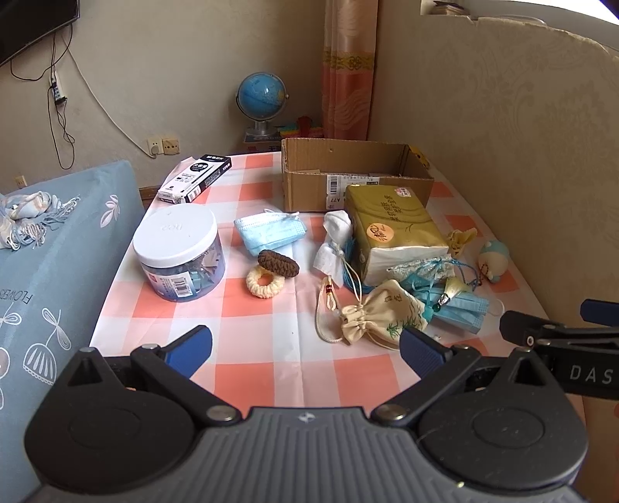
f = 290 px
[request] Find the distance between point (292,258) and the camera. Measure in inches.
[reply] 14.0 inches
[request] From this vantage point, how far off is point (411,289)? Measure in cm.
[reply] 27.5 centimeters
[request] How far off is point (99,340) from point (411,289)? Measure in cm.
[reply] 34.5 centimeters
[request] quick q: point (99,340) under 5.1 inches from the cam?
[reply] no
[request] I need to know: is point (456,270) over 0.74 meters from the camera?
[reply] no
